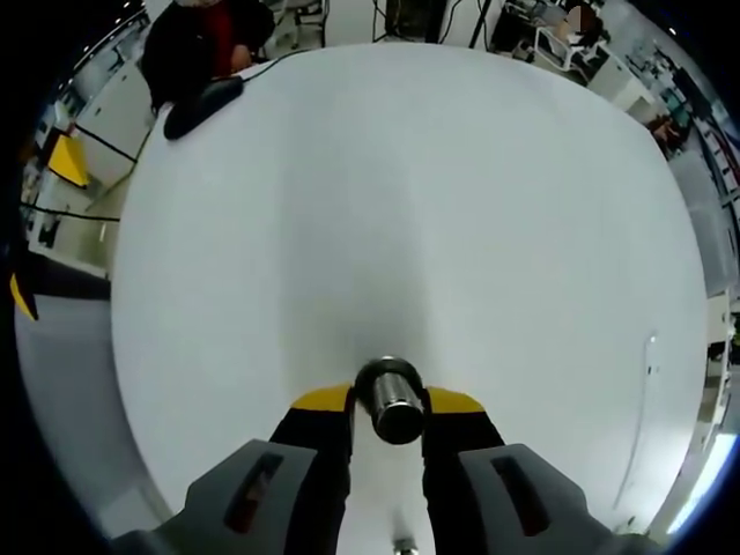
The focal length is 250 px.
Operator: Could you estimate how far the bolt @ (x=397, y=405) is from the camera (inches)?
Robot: 2.9 in.
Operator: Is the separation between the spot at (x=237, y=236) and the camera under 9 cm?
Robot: Nope.
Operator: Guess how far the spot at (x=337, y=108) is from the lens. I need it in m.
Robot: 0.177 m.
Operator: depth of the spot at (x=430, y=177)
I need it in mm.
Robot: 164 mm.
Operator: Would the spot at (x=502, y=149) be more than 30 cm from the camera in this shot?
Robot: Nope.
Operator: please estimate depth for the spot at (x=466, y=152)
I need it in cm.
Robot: 17.1 cm.
